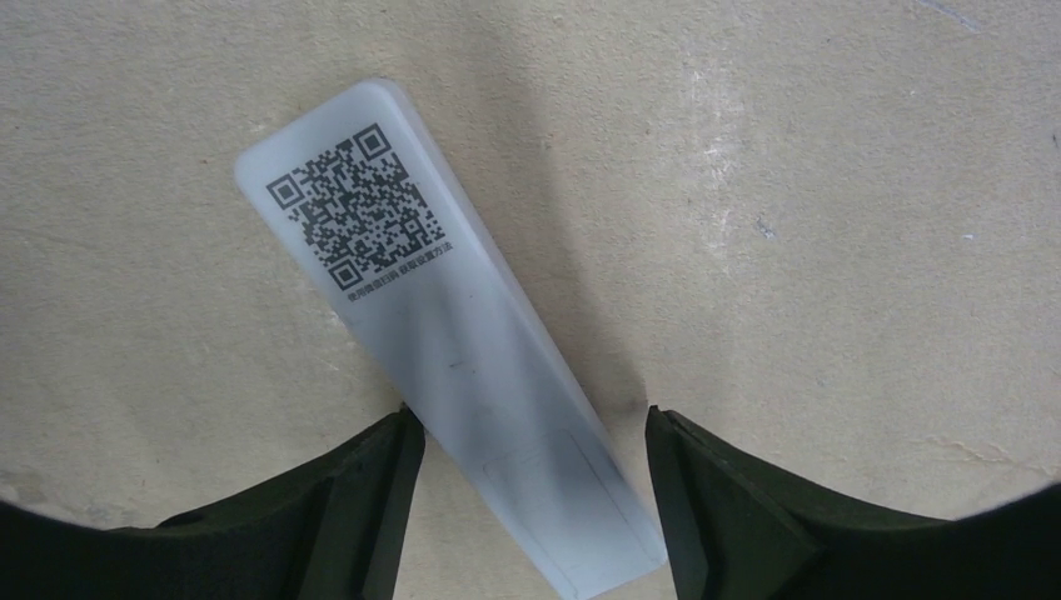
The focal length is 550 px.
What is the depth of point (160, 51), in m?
0.110
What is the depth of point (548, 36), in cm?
11.6
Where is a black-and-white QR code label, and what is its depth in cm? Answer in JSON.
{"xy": [352, 199], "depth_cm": 10.6}
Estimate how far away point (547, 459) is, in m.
0.137
